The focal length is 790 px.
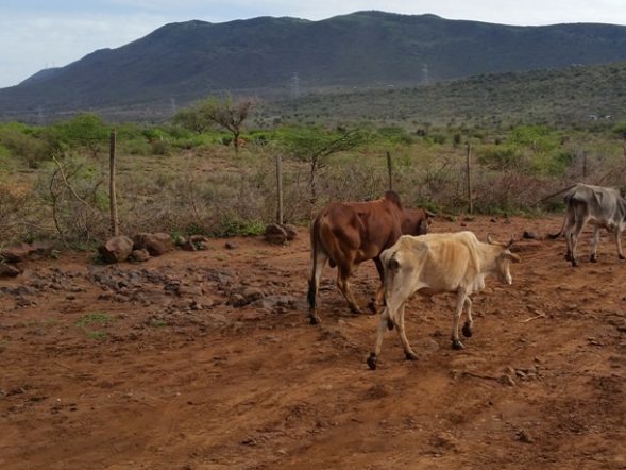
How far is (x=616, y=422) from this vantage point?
22.0 ft

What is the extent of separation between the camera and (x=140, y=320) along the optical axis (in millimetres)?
10560

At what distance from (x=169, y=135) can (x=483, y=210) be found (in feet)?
81.0

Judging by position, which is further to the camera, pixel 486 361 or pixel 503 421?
pixel 486 361

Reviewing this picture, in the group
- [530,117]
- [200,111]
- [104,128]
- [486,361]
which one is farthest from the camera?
[530,117]

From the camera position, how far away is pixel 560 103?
2382 inches

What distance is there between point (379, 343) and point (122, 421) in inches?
106

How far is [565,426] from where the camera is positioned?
667cm

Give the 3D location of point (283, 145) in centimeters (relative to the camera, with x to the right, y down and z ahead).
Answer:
(-96, -297, 2648)

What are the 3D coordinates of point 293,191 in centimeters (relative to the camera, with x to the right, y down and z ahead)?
(-41, -96, 1782)

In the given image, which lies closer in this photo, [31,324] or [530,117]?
[31,324]

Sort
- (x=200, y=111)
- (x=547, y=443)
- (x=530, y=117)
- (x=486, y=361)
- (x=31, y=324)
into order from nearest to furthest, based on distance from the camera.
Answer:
1. (x=547, y=443)
2. (x=486, y=361)
3. (x=31, y=324)
4. (x=200, y=111)
5. (x=530, y=117)

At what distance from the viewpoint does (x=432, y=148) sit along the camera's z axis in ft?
98.5

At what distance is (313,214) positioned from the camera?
17848mm

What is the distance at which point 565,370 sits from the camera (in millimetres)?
8056

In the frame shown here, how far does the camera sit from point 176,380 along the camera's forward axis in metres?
8.33

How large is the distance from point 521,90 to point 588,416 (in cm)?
6435

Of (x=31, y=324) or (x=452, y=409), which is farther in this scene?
(x=31, y=324)

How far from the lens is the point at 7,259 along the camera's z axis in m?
13.3

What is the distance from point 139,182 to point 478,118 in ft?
148

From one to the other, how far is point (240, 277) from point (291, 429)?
6.16 m

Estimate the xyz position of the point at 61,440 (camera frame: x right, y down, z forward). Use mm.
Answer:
(-2113, 1741, 6946)

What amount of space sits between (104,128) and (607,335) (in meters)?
24.2
